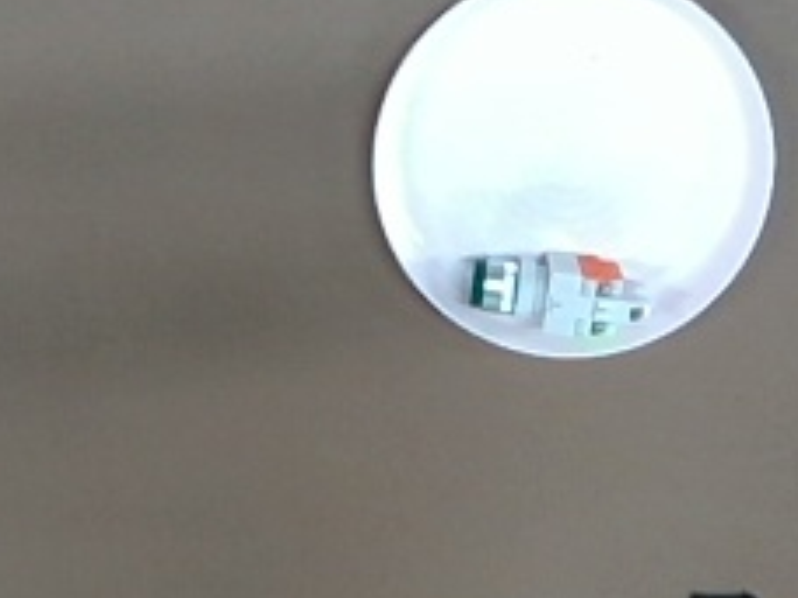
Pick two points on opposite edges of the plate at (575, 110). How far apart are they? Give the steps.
Real size ≈ 18.6 cm
Edge pixels: (372, 160), (775, 160)
Apparent size = 775 − 372 = 403 px
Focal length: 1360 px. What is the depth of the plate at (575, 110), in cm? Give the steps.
Depth = focal length × real size ÷ apparent size = 1360 × 18.6 ÷ 403 = 62.8 cm
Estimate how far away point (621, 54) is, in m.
0.625
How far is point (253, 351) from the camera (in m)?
0.664
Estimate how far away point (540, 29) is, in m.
0.625
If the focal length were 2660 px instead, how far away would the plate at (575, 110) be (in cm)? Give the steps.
Depth = focal length × real size ÷ apparent size = 2660 × 18.6 ÷ 403 = 122.8 cm
